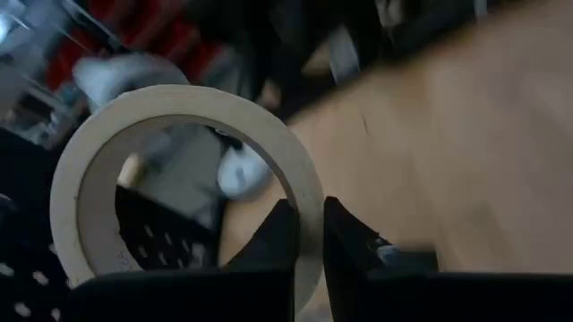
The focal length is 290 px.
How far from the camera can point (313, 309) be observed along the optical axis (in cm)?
33.5

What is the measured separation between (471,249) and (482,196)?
0.055 m

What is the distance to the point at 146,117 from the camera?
0.335ft

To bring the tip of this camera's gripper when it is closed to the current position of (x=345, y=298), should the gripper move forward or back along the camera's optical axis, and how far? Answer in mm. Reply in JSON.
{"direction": "back", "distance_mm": 34}

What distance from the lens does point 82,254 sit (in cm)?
10.9

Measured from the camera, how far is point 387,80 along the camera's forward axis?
467 mm

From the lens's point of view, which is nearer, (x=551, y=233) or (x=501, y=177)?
(x=551, y=233)

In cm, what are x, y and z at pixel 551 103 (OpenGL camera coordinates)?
(26.3, 6.0, -28.6)

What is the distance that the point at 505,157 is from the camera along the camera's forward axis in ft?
0.943

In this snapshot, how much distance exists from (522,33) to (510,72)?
6.1 cm

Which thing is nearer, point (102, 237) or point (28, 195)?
point (102, 237)

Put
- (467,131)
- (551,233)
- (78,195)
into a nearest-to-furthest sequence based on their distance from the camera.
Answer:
(78,195) → (551,233) → (467,131)

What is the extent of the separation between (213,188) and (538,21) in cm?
57.0

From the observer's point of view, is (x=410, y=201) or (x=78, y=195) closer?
(x=78, y=195)

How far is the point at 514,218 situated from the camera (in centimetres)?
25.6

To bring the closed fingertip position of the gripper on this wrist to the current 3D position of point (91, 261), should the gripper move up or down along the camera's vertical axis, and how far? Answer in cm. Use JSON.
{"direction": "down", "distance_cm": 1.9}

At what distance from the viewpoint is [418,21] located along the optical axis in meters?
0.443

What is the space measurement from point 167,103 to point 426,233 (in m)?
0.287

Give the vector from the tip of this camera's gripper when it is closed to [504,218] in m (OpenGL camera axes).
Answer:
(0.186, -0.031, -0.151)

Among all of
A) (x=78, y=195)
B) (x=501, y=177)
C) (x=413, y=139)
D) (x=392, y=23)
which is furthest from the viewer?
(x=392, y=23)

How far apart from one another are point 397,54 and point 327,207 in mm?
447

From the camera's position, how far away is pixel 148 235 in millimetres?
427

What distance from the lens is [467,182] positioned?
0.300 metres

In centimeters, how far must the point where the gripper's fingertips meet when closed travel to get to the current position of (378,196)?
27.3

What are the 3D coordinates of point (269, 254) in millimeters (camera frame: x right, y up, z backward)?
(-4, -21, -65)

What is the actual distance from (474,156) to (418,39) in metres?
0.211

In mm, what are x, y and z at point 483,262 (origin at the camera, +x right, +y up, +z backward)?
(172, -87, -253)
